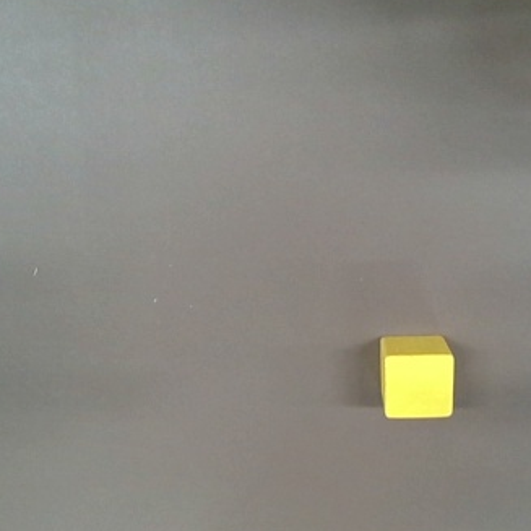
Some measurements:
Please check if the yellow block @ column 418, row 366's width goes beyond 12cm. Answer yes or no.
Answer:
No.
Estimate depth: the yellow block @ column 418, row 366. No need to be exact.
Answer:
Approximately 46cm.
